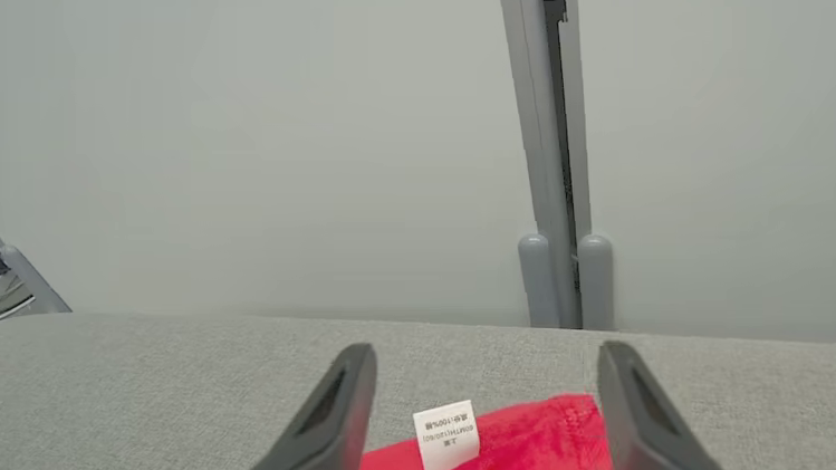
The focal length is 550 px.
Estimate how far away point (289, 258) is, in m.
0.797
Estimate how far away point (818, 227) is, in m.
0.553
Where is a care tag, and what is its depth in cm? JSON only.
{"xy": [448, 438], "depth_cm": 23.6}
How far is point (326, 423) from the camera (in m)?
0.085
